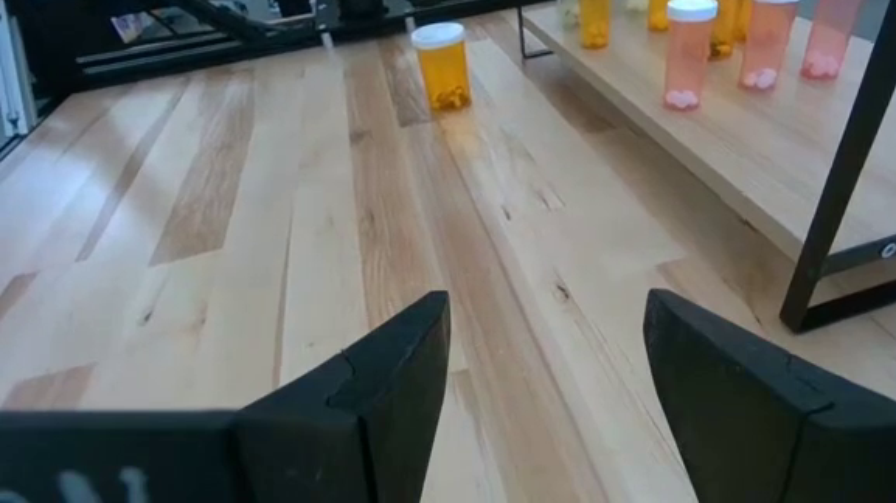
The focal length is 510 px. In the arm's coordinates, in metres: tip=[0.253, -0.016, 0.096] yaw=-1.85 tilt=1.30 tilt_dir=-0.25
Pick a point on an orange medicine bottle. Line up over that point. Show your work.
Orange medicine bottle: pixel (438, 65)
Going straight down, the gripper lands: below the image
Error right in the image ≈ -0.075 m
Error up in the image ≈ 0.355 m
Image right, in the arm's axes = (cos(yaw), sin(yaw)) = (cos(-1.85), sin(-1.85)) = (-0.276, -0.961)
Image up, in the arm's axes = (-sin(yaw), cos(yaw)) = (0.961, -0.276)
Move = error right × image right + error up × image up = -0.075 × (-0.276, -0.961) + 0.355 × (0.961, -0.276) = (0.362, -0.026) m
New position = tip + move = (0.253, -0.016) + (0.362, -0.026) = (0.615, -0.042) m
Length of the move = √(0.362² + (-0.026)²) = 0.363 m
Lined up already (within 0.02 m)? 0.363 ≥ 0.02, so no
